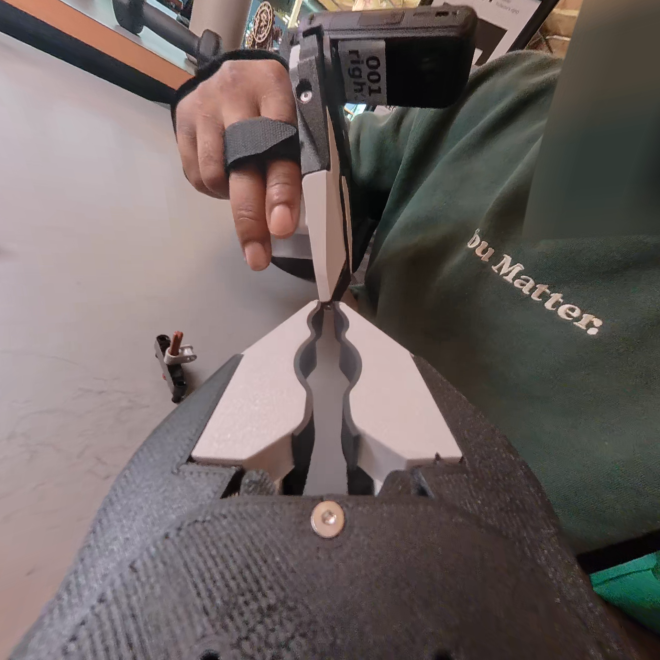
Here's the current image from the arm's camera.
Work out how far the spot at pixel (291, 145) is from the camera's viewpoint.
Answer:
14.1 cm.
What is the true 3D distance from the spot at pixel (291, 145) to the spot at pixel (267, 235)?
Answer:
4.6 cm.
In the actual world, the spot at pixel (130, 209) is how far from the spot at pixel (226, 29)?
Answer:
51.3 cm.
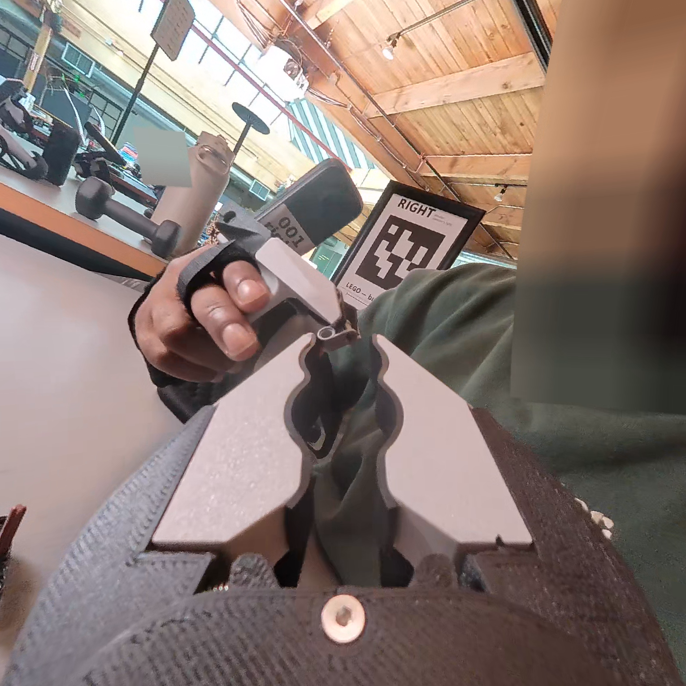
Work out how far the spot at pixel (459, 400) is from the camera's viewpoint.
Answer:
9.7 cm.
What is the true 3D distance from the spot at pixel (84, 681) to the spot at pixel (327, 32)?
Answer:
556.7 cm.
In the actual world, the spot at pixel (327, 469) is how far from the spot at pixel (459, 400)?
Answer:
24.2 cm.
